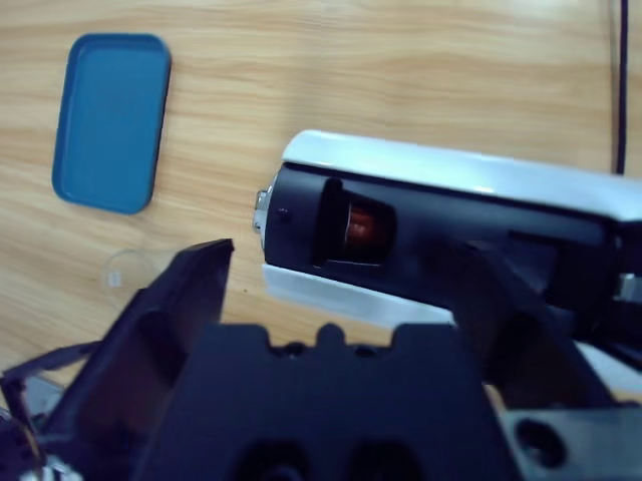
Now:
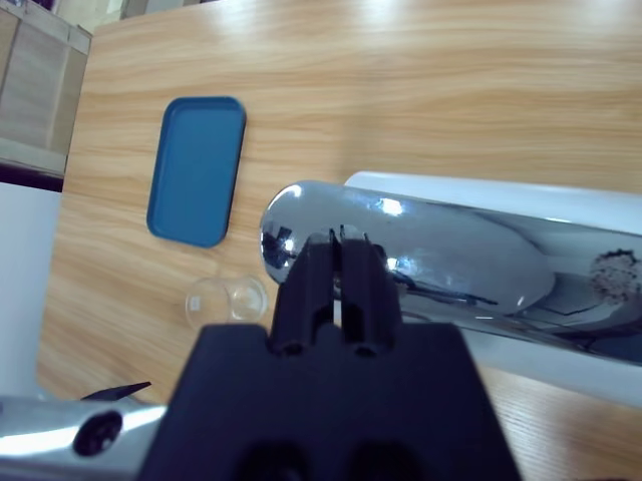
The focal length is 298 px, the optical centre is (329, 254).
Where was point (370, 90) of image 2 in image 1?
[316, 41]
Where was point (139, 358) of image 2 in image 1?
[55, 340]
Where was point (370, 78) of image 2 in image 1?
[316, 27]
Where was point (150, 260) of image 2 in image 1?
[60, 228]
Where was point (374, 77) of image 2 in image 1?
[320, 26]
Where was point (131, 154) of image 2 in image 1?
[31, 101]
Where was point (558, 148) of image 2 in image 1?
[501, 120]
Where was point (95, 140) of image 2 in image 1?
out of view
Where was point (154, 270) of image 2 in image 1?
[66, 240]
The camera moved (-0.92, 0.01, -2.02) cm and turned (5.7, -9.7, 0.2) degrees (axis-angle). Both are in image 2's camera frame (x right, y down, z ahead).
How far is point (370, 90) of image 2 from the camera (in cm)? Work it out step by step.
Same point in image 1: (316, 41)
Lens distortion: small
Corrected for the turn = (316, 41) rotated by (-5.7, 9.7, -0.2) degrees = (365, 82)
Shift in y = 82 - 90 = -8 px, too small to triangulate
Depth by eye ~ 38.3 cm
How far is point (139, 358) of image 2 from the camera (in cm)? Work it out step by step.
Same point in image 1: (55, 340)
Lens distortion: small
Corrected for the turn = (55, 340) rotated by (-5.7, 9.7, -0.2) degrees = (130, 361)
Shift in x = 130 - 139 = -9 px, too small to triangulate
Depth by eye ~ 52.1 cm
